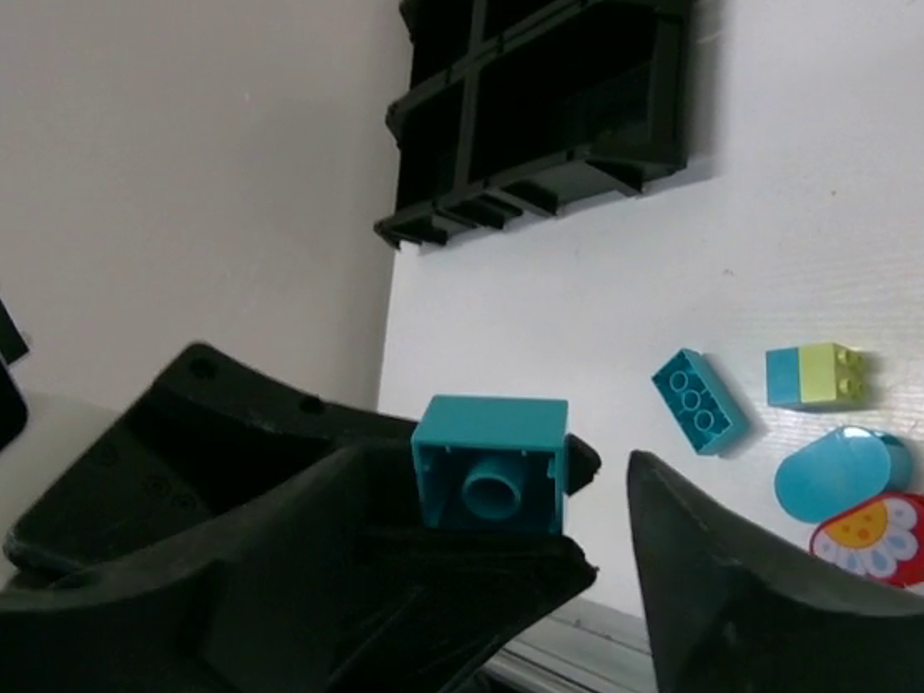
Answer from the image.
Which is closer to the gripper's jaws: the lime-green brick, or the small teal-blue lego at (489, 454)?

the small teal-blue lego

